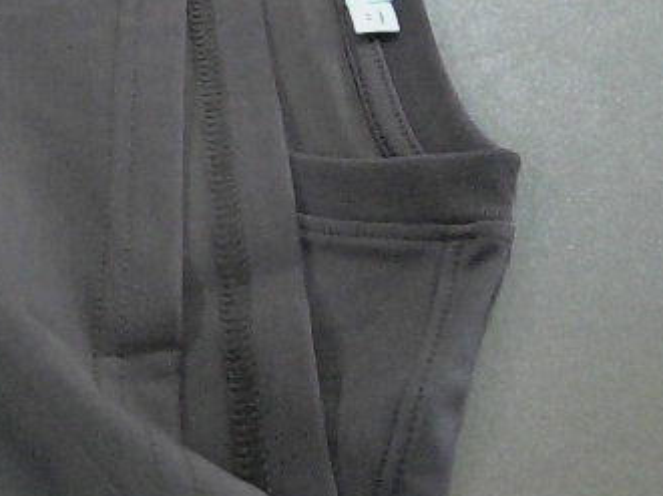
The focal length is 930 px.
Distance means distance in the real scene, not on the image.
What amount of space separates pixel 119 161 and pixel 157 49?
0.120 ft

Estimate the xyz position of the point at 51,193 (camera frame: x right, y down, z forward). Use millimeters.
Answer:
(-73, -14, 236)

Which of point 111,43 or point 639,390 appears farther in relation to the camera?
point 111,43

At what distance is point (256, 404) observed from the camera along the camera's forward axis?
211 mm

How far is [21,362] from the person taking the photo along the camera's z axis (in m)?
0.218

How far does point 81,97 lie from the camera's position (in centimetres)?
24.8

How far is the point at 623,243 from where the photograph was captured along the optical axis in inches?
8.81

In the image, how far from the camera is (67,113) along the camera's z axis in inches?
9.68

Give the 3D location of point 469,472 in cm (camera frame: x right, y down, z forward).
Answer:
(2.9, 4.8, 20.4)

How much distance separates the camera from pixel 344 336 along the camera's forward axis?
0.714 ft

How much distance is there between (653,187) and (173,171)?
0.118 meters

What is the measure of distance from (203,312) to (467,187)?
0.070 m

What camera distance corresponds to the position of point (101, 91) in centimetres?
24.8

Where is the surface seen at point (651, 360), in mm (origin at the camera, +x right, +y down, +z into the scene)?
(70, 24, 212)

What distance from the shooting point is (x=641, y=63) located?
0.800ft

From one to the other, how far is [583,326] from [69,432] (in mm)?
119

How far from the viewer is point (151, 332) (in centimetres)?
22.0

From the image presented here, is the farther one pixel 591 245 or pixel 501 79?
pixel 501 79

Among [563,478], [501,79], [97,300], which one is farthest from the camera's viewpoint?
[501,79]

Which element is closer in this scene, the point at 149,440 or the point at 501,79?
the point at 149,440

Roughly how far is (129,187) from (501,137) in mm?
95

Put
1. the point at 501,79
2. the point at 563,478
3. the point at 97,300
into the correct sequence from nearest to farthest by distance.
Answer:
the point at 563,478 < the point at 97,300 < the point at 501,79
